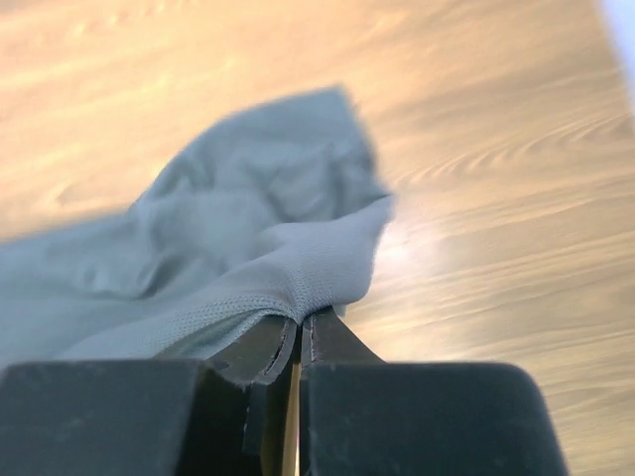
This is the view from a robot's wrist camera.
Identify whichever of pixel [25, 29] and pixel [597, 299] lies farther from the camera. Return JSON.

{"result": "pixel [25, 29]"}

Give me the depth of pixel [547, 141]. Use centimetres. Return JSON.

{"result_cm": 34.9}

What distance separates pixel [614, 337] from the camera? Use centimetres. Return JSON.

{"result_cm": 32.8}

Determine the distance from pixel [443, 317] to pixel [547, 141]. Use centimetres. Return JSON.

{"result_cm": 18.5}

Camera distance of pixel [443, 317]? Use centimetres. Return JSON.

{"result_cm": 33.9}

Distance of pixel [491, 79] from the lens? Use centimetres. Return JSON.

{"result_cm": 35.9}

